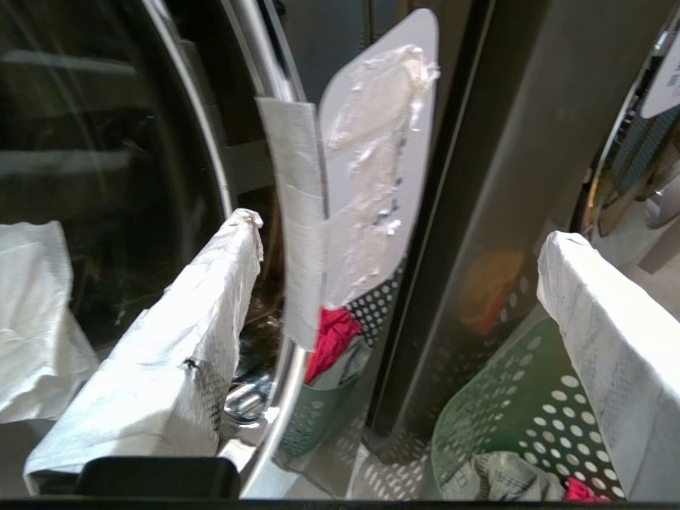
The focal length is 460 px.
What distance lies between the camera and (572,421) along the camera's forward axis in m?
0.492

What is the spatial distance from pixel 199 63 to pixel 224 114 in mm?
20

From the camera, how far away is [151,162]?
7.20 inches

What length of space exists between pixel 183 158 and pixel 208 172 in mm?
12

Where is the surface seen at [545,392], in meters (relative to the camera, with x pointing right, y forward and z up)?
(0.230, 0.503, -0.154)

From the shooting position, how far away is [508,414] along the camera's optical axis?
1.815 feet

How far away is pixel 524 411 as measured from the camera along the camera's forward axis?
53.4 cm

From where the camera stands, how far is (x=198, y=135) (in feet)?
0.602

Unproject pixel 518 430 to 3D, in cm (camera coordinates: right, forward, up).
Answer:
(21.8, 55.2, -21.4)

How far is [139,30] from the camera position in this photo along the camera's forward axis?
152 mm

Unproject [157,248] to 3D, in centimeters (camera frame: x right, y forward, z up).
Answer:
(-7.8, 20.3, 0.3)

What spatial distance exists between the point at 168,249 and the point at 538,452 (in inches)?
20.52

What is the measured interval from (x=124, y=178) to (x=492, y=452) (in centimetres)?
57.7

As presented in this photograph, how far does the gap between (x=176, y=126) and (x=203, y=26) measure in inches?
1.54

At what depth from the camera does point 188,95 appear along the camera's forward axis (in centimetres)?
17.2

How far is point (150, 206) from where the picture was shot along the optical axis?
0.192 meters

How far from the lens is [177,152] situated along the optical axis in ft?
0.608
